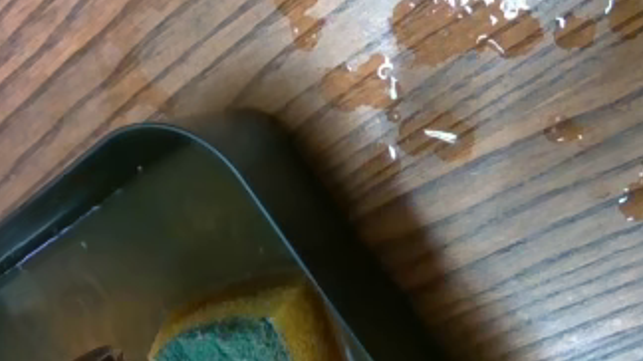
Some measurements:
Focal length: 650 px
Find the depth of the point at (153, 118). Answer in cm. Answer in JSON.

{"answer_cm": 21.1}

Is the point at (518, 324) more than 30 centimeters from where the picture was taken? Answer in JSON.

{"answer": false}

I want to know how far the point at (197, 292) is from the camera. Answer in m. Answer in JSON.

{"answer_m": 0.223}

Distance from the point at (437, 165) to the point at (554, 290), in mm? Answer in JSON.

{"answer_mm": 51}

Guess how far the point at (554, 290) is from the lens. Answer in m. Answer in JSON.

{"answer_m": 0.182}

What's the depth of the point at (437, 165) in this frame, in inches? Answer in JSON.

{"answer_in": 7.2}

